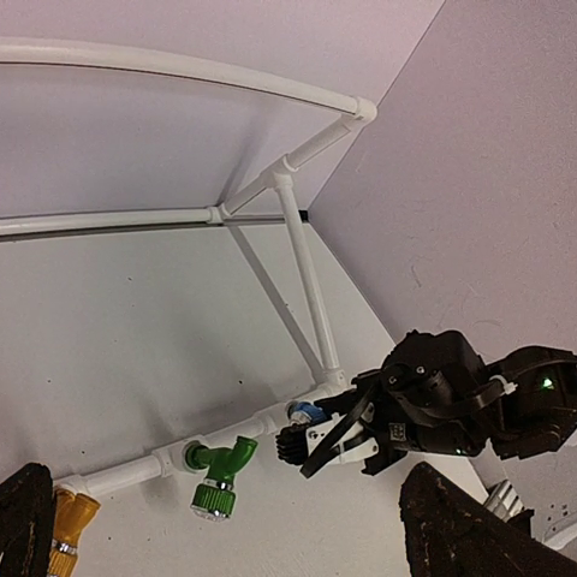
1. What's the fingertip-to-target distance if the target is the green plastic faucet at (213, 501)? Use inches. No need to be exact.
11
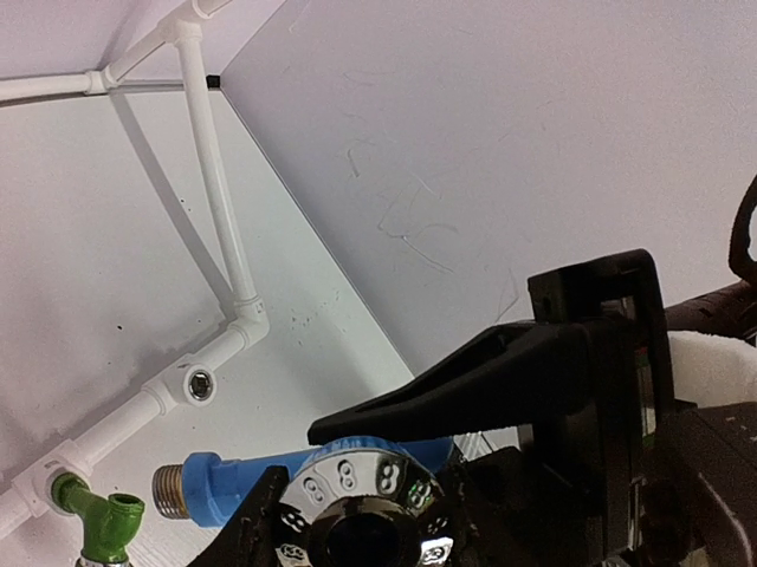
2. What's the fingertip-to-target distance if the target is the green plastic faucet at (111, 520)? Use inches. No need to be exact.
7
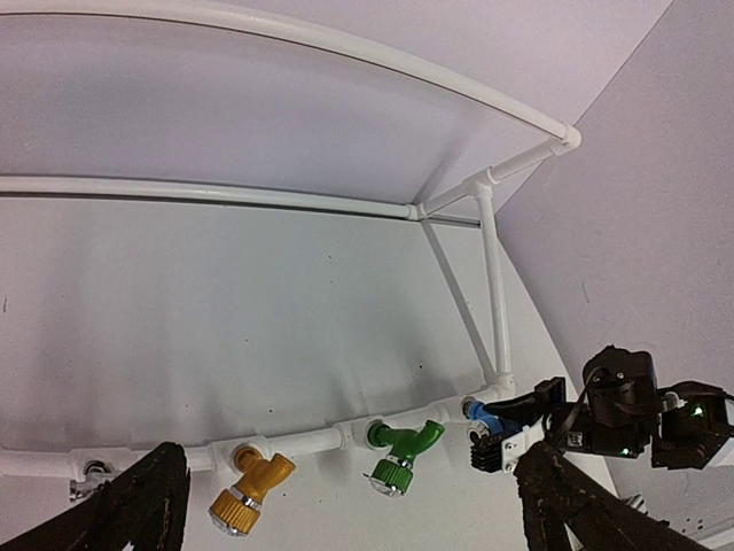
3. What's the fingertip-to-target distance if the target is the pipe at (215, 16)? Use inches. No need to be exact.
12
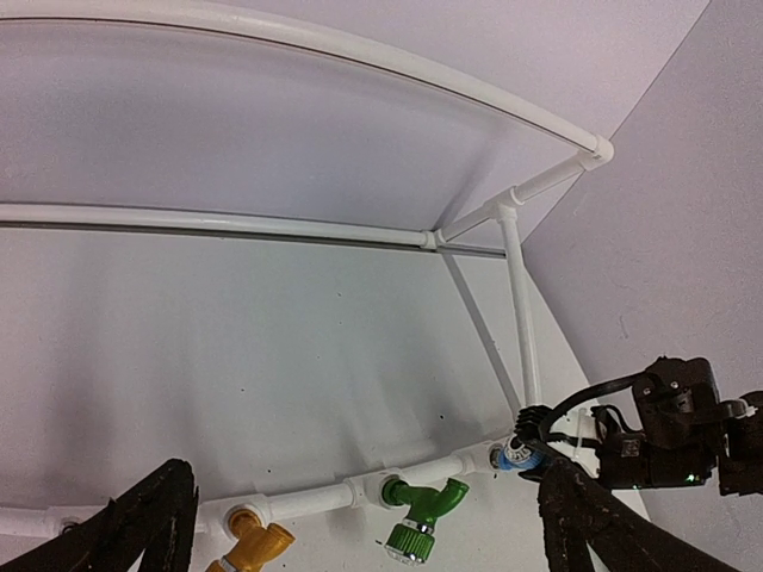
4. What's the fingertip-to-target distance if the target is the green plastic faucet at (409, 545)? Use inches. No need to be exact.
10
